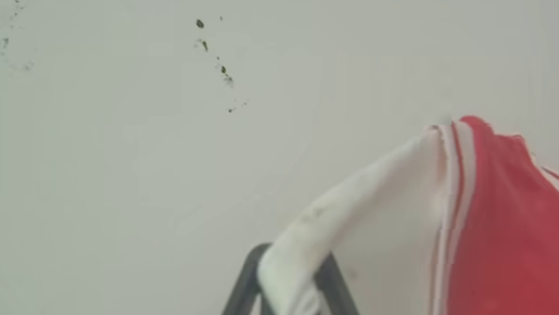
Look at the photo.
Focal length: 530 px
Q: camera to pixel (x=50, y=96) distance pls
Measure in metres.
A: roughly 0.320 m
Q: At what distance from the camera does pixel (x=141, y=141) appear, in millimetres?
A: roughly 336 mm
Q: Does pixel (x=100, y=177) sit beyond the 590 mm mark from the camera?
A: no
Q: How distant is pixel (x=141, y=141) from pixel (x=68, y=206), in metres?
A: roughly 0.059 m
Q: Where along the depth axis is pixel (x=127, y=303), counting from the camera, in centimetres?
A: roughly 30.0 cm
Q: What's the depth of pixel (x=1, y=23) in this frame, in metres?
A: roughly 0.315 m
